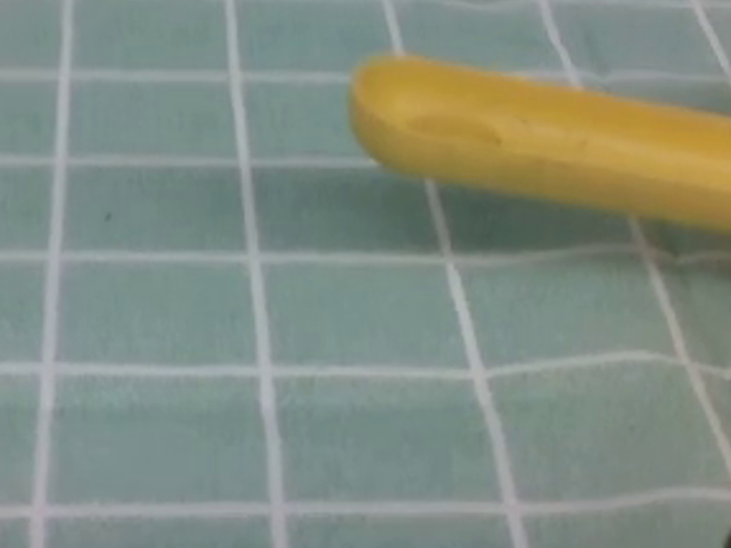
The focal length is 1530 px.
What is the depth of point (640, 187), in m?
0.357
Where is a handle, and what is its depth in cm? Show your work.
Pixel: (436, 121)
Opposite edges: (582, 202), (603, 95)
Size in pixels = sqrt((603 - 582)^2 + (202 - 95)^2) = 109 px
Real size: about 2.6 cm
Depth = focal length * real size / size in pixels = 1530 * 2.6 / 109 = 36.5 cm
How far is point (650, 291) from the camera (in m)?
0.413
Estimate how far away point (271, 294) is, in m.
0.404
